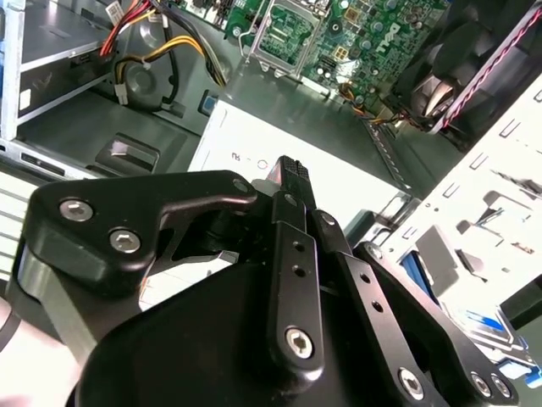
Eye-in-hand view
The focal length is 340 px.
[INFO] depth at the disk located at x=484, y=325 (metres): 0.337
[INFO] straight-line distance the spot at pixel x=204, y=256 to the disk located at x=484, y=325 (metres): 0.351
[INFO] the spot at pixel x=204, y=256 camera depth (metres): 0.104
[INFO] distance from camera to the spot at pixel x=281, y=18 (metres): 0.286
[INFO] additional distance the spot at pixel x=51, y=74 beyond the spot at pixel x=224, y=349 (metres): 0.160
